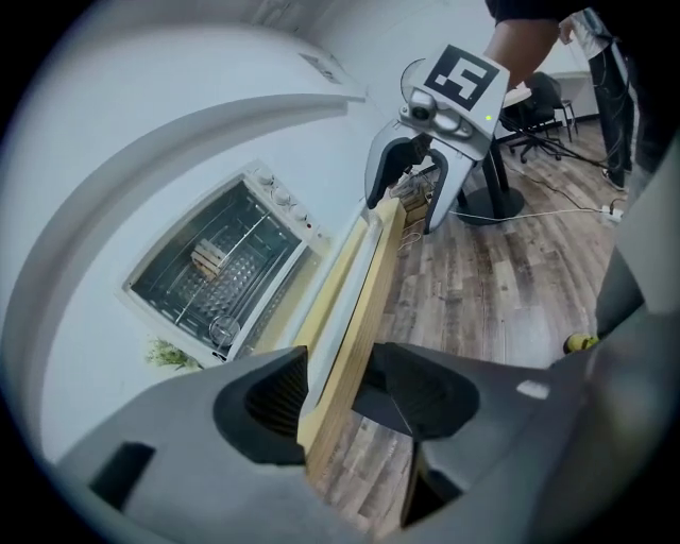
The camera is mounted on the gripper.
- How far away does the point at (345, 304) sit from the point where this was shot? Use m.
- 0.177 meters
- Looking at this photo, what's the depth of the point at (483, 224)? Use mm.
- 943 millimeters
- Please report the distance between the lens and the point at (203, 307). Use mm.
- 388 millimeters
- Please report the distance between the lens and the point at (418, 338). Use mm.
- 785 millimeters
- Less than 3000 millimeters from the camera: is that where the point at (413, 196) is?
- yep
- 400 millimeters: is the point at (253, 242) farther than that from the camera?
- yep
